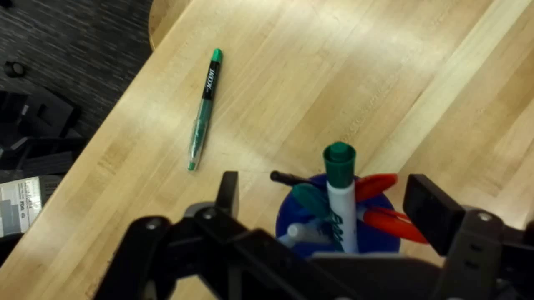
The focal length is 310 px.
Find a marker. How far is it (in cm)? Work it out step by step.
Position in the image: (206, 103)
Edge pixels: (189, 170), (220, 50)
Size in the image = sqrt((220 - 189)^2 + (170 - 50)^2) = 124 px
Real size: about 13.4 cm
Depth = focal length * real size / size in the image = 310 * 13.4 / 124 = 33.5 cm
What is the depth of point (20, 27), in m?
1.71
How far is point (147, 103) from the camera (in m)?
0.35
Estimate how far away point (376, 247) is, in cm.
22.4
